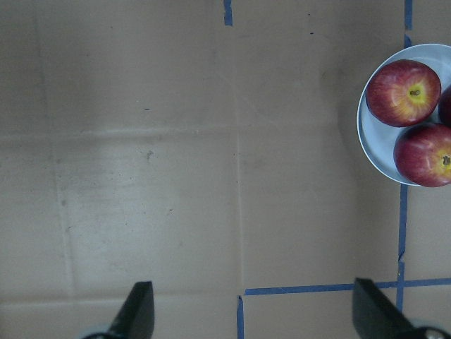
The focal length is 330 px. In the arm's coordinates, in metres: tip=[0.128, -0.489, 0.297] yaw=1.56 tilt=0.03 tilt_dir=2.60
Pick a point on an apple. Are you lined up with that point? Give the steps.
Apple: pixel (404, 90)
Going straight down, the gripper lands at: (234, 195)
Offset right in the image ≈ 0.194 m
Offset up in the image ≈ 0.127 m
Image right, in the arm's axes = (cos(yaw), sin(yaw)) = (cos(1.56), sin(1.56)) = (0.011, 1.000)
Image up, in the arm's axes = (-sin(yaw), cos(yaw)) = (-1.000, 0.011)
Move = offset right * image right + offset up * image up = 0.194 * (0.011, 1.000) + 0.127 * (-1.000, 0.011) = (-0.125, 0.195) m
Target = tip + move = (0.128, -0.489) + (-0.125, 0.195) = (0.003, -0.294) m
Length of the move = sqrt((-0.125)^2 + 0.195^2) = 0.232 m
Lined up (within 0.02 m)? 0.232 >= 0.02, so no
